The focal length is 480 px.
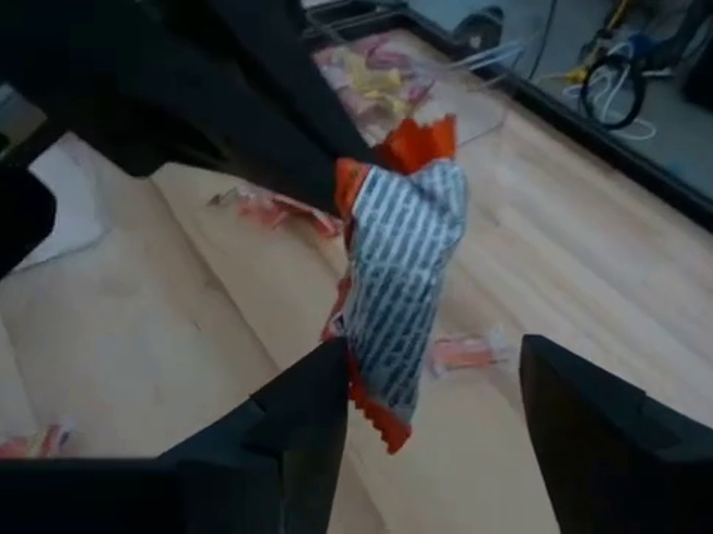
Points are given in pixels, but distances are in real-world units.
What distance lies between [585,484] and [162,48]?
11.6cm

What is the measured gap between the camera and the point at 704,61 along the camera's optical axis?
2.006 m

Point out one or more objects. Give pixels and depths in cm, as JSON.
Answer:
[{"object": "orange candy", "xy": [401, 282], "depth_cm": 8.9}]

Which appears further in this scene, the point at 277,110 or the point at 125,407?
the point at 125,407

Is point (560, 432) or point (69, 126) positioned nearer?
point (560, 432)

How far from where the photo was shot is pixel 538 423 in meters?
0.093

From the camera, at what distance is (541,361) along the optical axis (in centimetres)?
9.0

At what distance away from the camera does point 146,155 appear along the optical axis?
5.38 inches

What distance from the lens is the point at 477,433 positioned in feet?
0.996

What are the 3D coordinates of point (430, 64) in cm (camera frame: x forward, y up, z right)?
(58.8, 24.8, 9.0)

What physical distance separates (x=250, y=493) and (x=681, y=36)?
2.858 m

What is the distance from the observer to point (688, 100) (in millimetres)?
2113

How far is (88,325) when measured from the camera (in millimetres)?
348

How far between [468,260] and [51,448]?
1.023 feet

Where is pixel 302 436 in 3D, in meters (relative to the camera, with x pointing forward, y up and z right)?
(0.069, -0.024, -0.008)

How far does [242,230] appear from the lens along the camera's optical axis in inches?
16.11

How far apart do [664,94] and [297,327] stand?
8.050 feet

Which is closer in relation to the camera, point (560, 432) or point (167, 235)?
point (560, 432)
